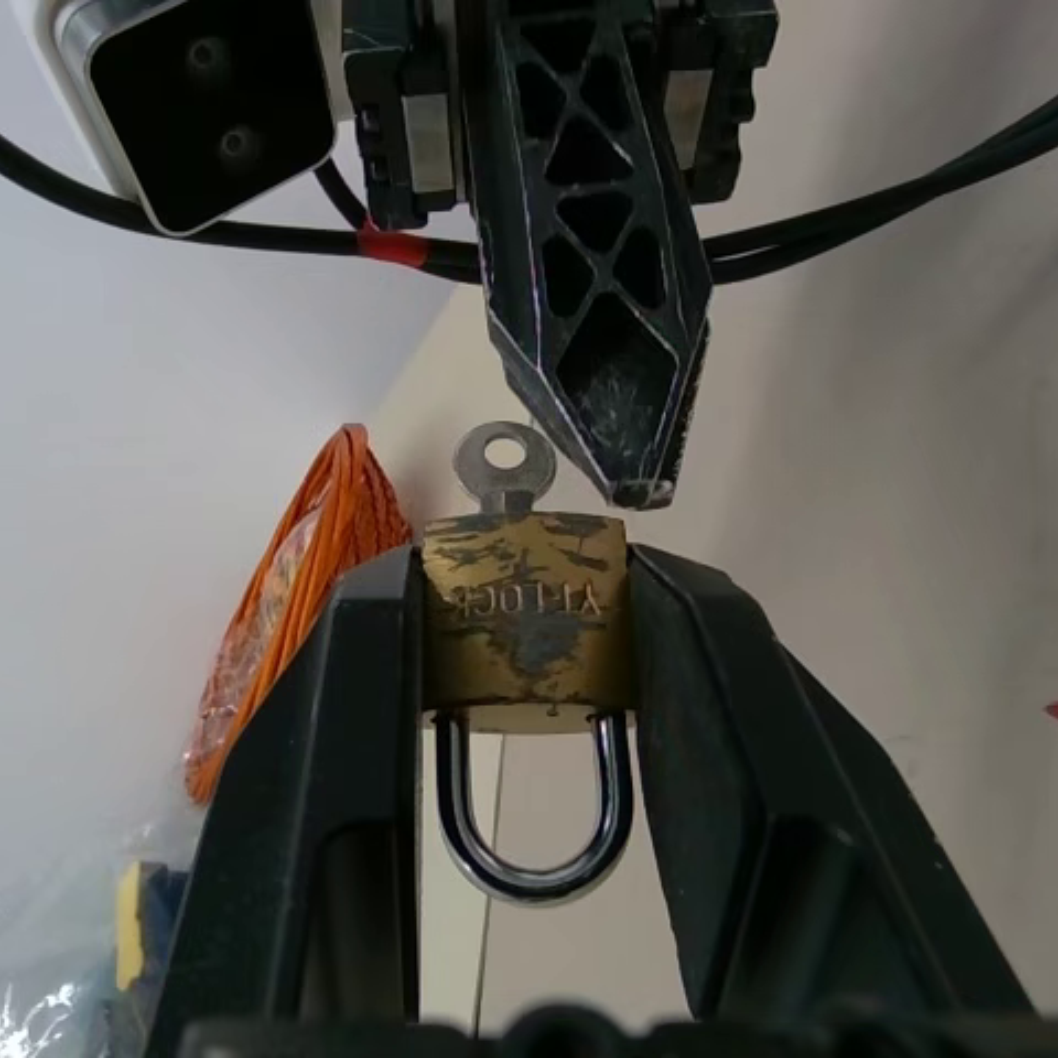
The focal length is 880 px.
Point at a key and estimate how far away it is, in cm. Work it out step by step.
Location: (503, 466)
Edge pixels: (470, 431), (538, 500)
Span in the image = √((538 − 470)² + (500 − 431)²) = 97 px
Actual span ≈ 1.2 cm
Depth = focal length × actual span ÷ span in the image = 880 × 1.2 ÷ 97 = 10.9 cm
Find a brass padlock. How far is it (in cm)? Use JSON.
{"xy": [525, 622], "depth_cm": 9.1}
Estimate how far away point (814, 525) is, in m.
0.232
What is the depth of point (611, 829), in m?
0.091
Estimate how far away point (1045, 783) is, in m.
0.153
